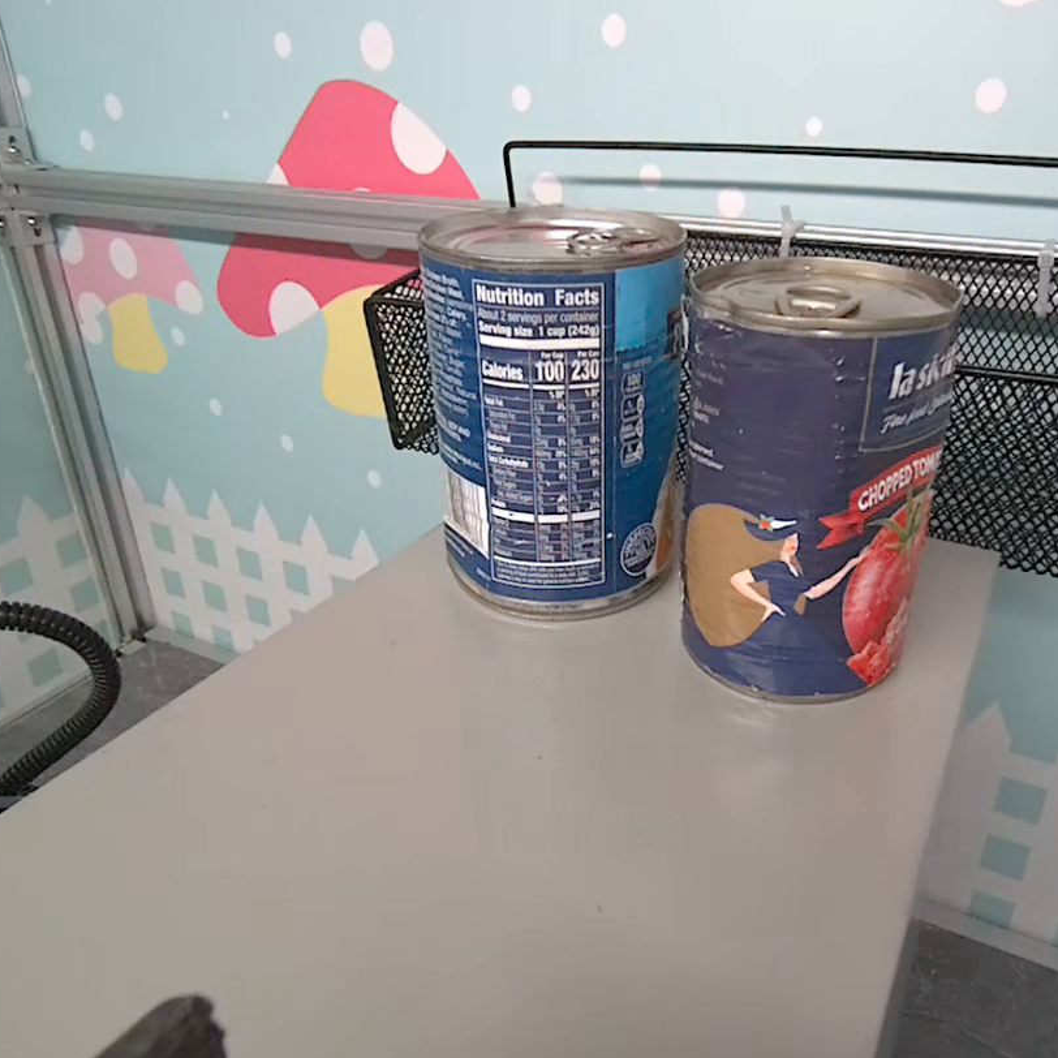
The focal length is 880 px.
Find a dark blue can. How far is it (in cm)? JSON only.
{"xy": [820, 345], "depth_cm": 21.2}
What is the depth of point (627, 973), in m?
0.183
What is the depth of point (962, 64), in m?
0.463
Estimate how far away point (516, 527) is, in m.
0.281
